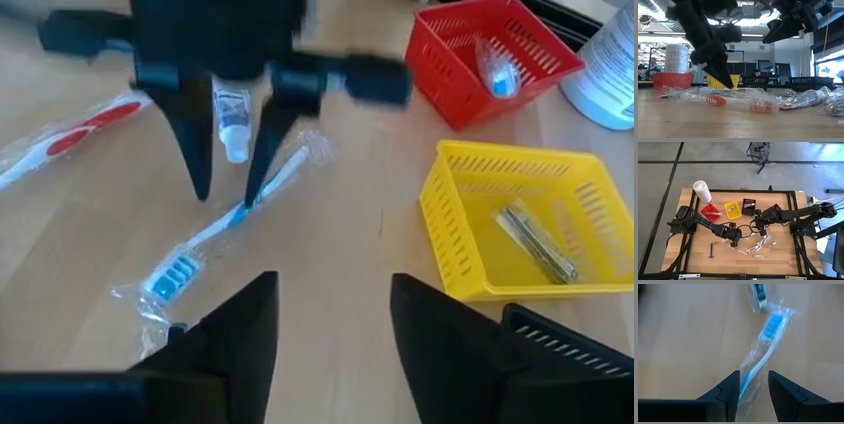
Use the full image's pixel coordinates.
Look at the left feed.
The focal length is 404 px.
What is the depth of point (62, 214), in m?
0.25
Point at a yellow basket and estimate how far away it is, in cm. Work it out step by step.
Pixel: (602, 270)
Opposite edges: (426, 224), (627, 209)
Size in pixels = √((627 - 426)² + (224 - 209)²) = 202 px
Physical size ≈ 15.6 cm
Distance = focal length × physical size / size in pixels = 404 × 15.6 / 202 = 31.2 cm
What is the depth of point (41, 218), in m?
0.24
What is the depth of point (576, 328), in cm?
30.9
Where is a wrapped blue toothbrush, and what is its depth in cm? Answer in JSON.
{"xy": [211, 237], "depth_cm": 26.7}
